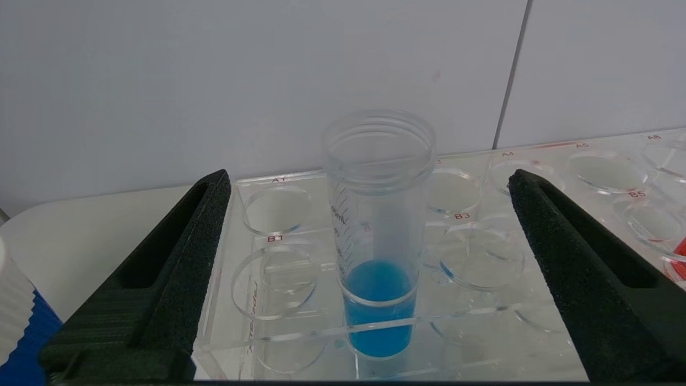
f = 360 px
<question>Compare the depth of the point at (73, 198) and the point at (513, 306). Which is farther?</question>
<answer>point at (73, 198)</answer>
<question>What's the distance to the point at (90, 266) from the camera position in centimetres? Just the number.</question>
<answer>24.8</answer>
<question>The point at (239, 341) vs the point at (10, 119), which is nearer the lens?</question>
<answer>point at (239, 341)</answer>
